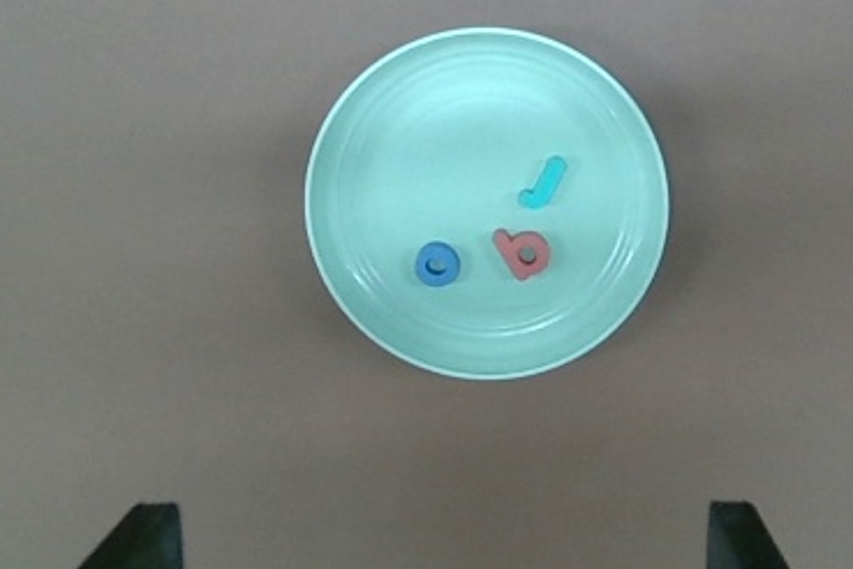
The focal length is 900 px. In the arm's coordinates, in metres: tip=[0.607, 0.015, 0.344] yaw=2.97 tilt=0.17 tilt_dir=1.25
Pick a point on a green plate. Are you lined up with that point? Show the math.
Green plate: at (488, 174)
Going straight down, the gripper lands at: (500, 136)
Gap right in the picture ≈ -0.006 m
Gap up in the picture ≈ -0.021 m
Picture right, in the arm's axes = (cos(yaw), sin(yaw)) = (cos(2.97), sin(2.97)) = (-0.985, 0.171)
Picture up, in the arm's axes = (-sin(yaw), cos(yaw)) = (-0.171, -0.985)
Move = gap right * picture right + gap up * picture up = -0.006 * (-0.985, 0.171) + (-0.021) * (-0.171, -0.985) = (0.010, 0.020) m
New position = tip + move = (0.607, 0.015) + (0.010, 0.020) = (0.617, 0.035) m
Length of the move = sqrt(0.010^2 + 0.020^2) = 0.022 m
Lined up (within 0.02 m)? 0.022 >= 0.02, so no
